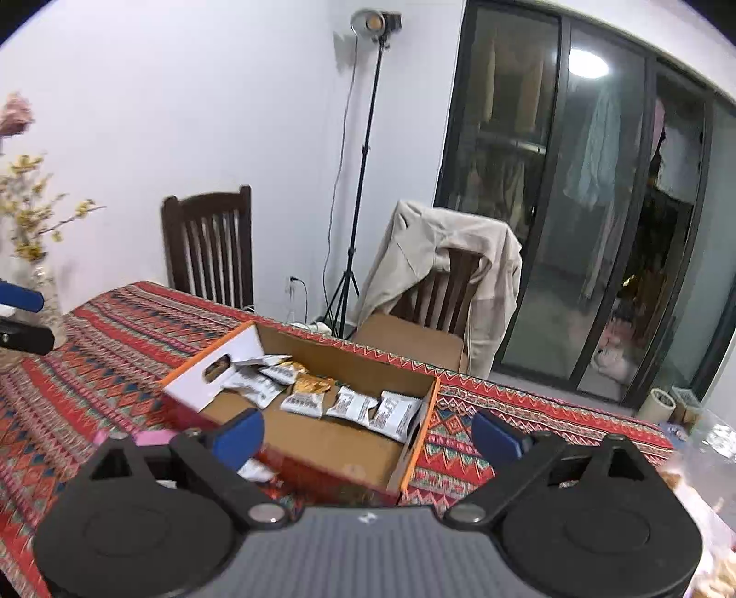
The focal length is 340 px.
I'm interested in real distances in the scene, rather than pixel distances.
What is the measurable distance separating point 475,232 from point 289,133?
2.813 ft

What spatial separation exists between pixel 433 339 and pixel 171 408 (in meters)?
0.951

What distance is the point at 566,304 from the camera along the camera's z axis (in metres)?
1.959

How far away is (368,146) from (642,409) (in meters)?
2.179

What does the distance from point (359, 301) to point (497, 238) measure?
605mm

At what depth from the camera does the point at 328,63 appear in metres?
1.259

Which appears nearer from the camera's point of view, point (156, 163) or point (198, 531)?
point (198, 531)

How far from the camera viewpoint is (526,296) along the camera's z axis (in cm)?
203.1

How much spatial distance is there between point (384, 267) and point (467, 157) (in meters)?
1.070

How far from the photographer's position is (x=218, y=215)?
1018mm

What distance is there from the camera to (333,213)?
5.652 feet

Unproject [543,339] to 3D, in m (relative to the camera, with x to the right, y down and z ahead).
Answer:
(1.124, 0.045, 2.010)

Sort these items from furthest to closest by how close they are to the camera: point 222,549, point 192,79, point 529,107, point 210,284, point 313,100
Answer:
point 529,107
point 313,100
point 210,284
point 192,79
point 222,549

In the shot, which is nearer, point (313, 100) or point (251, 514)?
point (251, 514)

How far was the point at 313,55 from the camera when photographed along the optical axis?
1143 millimetres

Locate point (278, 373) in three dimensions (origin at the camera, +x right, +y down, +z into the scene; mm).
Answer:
(-137, 62, 505)

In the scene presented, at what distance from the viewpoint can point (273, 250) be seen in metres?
1.417

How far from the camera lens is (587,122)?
1.570 m

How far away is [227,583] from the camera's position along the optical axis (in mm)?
36

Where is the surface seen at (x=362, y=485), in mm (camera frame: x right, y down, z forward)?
(-7, 145, 304)

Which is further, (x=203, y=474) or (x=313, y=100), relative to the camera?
(x=313, y=100)

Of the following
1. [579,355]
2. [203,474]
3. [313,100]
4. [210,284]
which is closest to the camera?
[203,474]

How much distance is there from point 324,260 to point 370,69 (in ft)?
3.575
